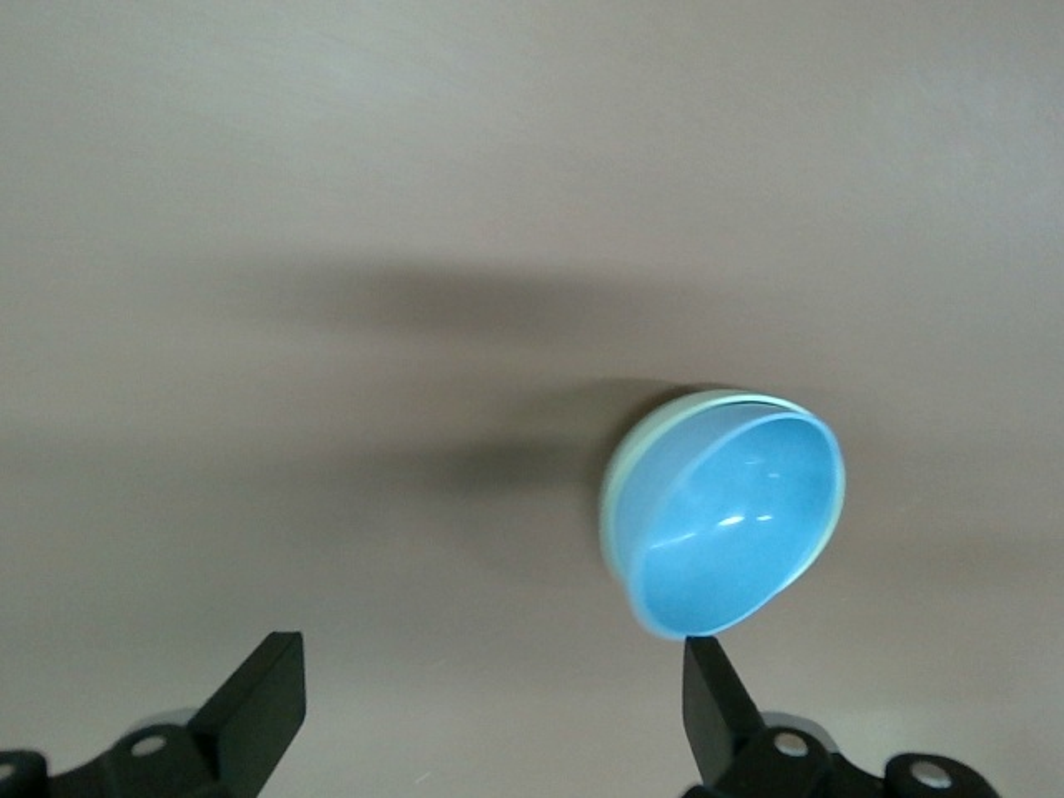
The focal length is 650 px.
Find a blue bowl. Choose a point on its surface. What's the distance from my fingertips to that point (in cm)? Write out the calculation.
Where the fingertips would meet: at (496, 649), depth ≈ 16.4 cm
Blue bowl: at (722, 491), depth ≈ 36.5 cm
Ahead = object depth - fingertip depth = 36.5 - 16.4 = 20.1 cm
Right of the fingertips ≈ 11.5 cm
Down from the fingertips ≈ -1.4 cm
Straight-line distance = √(ahead² + right² + down²) = √(20.1² + 11.5² + (-1.4)²) = 23.2 cm
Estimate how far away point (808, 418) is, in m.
0.329
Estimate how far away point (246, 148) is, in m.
0.289
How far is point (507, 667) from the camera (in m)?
0.421
